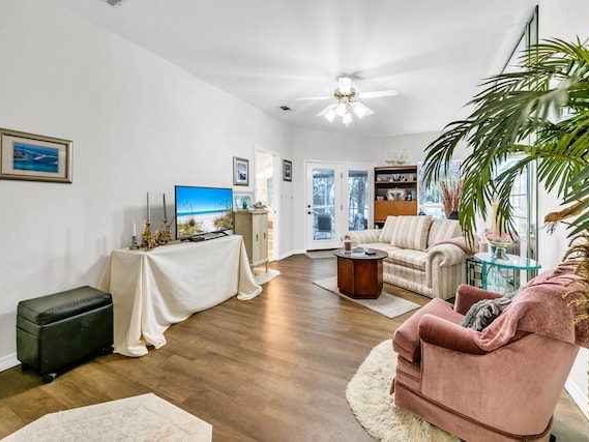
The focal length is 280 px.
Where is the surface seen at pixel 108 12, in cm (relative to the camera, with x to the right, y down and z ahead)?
(-159, -179, 248)

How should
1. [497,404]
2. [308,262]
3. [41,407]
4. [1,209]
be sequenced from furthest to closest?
[308,262]
[1,209]
[41,407]
[497,404]

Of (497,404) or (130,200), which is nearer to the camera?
(497,404)

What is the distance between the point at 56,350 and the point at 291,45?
3.25m

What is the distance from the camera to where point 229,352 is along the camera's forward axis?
7.61 feet

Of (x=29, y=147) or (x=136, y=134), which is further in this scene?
(x=136, y=134)

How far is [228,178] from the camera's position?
439 cm

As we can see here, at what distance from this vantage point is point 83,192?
2.59 metres

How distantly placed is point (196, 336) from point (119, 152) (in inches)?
77.0

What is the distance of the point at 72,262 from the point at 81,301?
21.3 inches

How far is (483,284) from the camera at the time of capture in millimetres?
2578

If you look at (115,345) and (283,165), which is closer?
(115,345)

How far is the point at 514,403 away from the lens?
1.20m

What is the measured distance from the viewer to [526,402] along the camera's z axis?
1.18 m

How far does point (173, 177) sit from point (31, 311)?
1.91 meters

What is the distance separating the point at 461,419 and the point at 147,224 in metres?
2.86

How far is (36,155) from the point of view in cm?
229

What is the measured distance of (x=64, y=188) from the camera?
2469 mm

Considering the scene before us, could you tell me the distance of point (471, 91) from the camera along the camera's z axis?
13.4 feet

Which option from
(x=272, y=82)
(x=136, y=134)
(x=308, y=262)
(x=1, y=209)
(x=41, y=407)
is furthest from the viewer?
(x=308, y=262)

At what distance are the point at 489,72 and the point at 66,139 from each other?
15.3 feet

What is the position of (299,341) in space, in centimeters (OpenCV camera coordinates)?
(5, 106, 248)

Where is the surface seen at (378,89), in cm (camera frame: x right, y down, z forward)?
(121, -188, 398)
